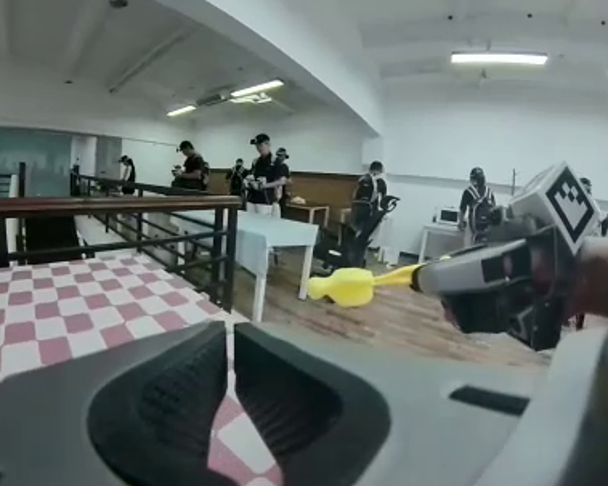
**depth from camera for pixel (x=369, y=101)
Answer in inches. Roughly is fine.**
From where the picture was taken, pixel (x=369, y=101) is about 130 in away.

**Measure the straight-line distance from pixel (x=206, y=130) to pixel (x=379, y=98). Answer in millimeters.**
The actual distance between pixel (x=206, y=130) and pixel (x=379, y=98) is close to 4248 mm.

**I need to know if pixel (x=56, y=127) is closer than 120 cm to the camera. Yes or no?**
No.

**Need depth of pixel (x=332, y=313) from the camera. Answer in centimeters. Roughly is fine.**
The estimated depth of pixel (x=332, y=313) from the camera is 232 cm.

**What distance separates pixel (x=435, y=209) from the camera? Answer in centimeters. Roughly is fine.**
Along the camera's viewing axis, pixel (x=435, y=209) is 395 cm out.

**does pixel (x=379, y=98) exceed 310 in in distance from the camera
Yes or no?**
No.

